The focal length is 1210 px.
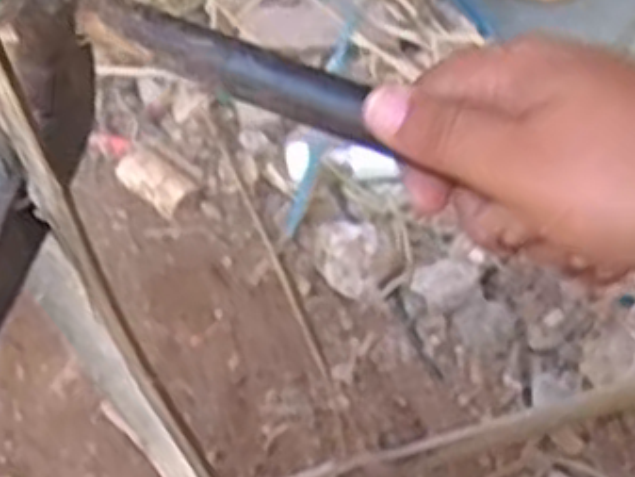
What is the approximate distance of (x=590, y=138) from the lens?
0.338 metres

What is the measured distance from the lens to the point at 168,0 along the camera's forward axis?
43.18 inches

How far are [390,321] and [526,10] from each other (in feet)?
0.930

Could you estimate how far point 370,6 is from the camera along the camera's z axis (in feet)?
3.444

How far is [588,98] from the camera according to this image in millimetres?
343

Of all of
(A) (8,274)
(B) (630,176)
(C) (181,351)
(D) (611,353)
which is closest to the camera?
(B) (630,176)

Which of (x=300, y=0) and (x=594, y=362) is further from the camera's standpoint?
(x=300, y=0)

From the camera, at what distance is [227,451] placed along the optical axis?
34.53 inches

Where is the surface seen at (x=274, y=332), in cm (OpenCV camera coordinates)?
(-3.3, 7.1, 92.1)

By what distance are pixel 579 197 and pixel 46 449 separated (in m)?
0.640

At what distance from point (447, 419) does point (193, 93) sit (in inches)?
14.43

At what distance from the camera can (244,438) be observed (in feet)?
2.893

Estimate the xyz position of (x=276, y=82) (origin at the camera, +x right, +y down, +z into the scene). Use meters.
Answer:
(-0.014, -0.052, 0.397)

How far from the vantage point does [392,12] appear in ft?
3.412

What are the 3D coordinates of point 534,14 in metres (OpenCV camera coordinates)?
(0.176, -0.182, 0.969)

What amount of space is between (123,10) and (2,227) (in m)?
0.086

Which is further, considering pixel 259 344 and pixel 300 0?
pixel 300 0

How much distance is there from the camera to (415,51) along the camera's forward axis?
1.028m

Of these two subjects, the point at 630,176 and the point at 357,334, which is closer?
the point at 630,176

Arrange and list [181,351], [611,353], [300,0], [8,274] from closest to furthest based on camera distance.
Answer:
[8,274] → [611,353] → [181,351] → [300,0]

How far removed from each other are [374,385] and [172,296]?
0.180 m

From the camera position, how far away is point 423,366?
0.888 meters

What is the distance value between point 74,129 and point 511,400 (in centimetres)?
48.6
